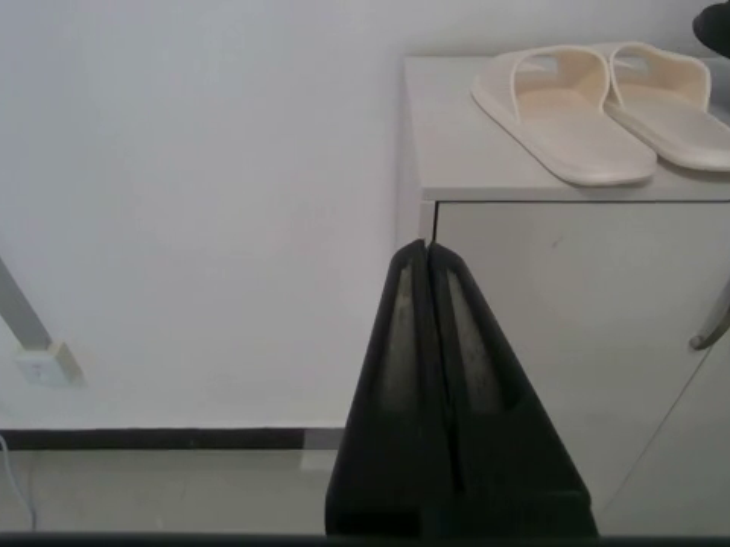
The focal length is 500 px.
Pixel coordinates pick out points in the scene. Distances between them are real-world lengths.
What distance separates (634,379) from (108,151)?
68.5 cm

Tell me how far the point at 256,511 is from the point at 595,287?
854 millimetres

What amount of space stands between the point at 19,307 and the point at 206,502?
1.664 ft

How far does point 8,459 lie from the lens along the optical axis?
3.410ft

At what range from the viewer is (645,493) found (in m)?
0.640

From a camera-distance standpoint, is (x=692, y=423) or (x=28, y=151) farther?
(x=28, y=151)

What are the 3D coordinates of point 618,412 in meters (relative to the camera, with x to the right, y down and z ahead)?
(0.273, 0.151, 0.517)

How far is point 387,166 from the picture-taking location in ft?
2.202

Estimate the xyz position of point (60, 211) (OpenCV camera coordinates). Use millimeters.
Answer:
(-432, -87, 711)

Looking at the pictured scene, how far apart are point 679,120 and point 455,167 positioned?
0.192 meters

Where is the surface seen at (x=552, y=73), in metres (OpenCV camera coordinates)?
(0.162, -0.173, 0.421)

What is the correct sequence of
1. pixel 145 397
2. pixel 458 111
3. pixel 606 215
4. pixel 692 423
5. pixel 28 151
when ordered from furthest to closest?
pixel 145 397
pixel 28 151
pixel 692 423
pixel 458 111
pixel 606 215

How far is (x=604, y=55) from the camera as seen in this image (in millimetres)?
407

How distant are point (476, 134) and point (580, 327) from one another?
0.192 meters

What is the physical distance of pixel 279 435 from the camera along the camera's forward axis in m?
1.041

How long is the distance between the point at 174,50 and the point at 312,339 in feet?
1.618

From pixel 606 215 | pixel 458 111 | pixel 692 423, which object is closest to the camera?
pixel 606 215

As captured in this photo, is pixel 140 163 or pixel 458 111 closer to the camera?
pixel 458 111

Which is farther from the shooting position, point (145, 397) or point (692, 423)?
point (145, 397)

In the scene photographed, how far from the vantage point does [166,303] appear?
2.687 ft

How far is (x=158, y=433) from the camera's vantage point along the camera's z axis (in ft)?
3.367

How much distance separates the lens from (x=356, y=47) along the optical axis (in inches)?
23.09

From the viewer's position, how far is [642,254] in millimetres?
380
